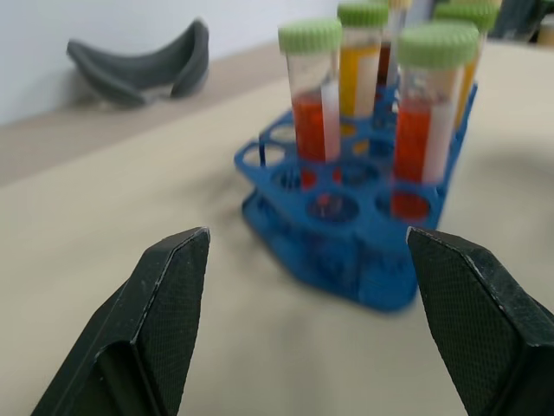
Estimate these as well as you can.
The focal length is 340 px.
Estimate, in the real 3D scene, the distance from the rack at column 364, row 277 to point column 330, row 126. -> 9.6 cm
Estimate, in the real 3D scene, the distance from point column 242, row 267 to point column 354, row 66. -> 16.2 cm
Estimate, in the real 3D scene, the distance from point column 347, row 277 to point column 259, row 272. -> 5.3 cm
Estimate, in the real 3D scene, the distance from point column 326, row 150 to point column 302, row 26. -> 7.5 cm
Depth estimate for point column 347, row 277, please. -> 18.4 cm
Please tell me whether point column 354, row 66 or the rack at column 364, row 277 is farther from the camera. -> Point column 354, row 66
